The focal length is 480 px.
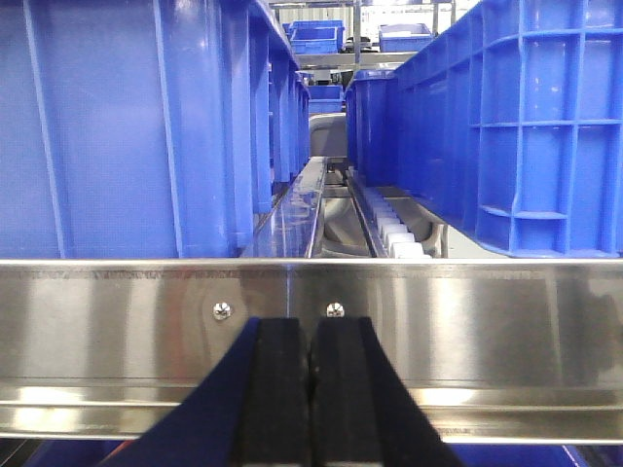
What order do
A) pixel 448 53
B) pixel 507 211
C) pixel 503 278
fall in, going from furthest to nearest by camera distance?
1. pixel 448 53
2. pixel 507 211
3. pixel 503 278

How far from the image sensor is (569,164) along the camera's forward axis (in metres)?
0.27

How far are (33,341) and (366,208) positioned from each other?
422 mm

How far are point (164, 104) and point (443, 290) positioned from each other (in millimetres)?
177

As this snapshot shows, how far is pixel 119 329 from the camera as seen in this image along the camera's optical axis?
25.4 cm

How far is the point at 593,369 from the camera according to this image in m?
0.24

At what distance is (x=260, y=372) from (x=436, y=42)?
393 mm

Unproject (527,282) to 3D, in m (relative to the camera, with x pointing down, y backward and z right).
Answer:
(0.036, -0.244, 0.115)

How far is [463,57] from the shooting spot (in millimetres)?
316

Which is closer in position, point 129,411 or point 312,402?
point 312,402

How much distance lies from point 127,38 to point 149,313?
146 mm

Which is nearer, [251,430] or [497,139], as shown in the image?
[251,430]

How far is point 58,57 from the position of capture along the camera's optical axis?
260mm

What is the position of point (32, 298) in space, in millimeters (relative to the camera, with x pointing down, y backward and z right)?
(46, -256, -142)

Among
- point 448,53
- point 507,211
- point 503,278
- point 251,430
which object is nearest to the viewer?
point 251,430

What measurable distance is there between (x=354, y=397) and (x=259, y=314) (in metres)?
0.17

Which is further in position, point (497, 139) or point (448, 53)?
point (448, 53)

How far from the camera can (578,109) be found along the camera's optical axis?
267 mm

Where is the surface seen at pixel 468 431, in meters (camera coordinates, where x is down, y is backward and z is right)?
(0.113, -0.249, 0.087)

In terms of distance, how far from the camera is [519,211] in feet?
0.93

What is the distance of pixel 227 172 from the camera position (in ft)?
0.97

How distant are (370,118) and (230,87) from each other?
41.0cm

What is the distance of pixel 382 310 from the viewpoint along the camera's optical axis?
0.25 metres
